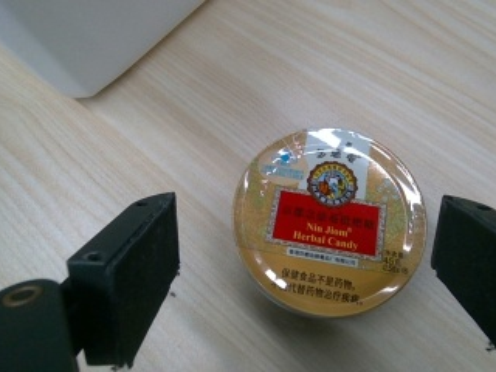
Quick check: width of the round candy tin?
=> About 68 mm
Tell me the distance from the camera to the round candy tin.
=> About 121 mm
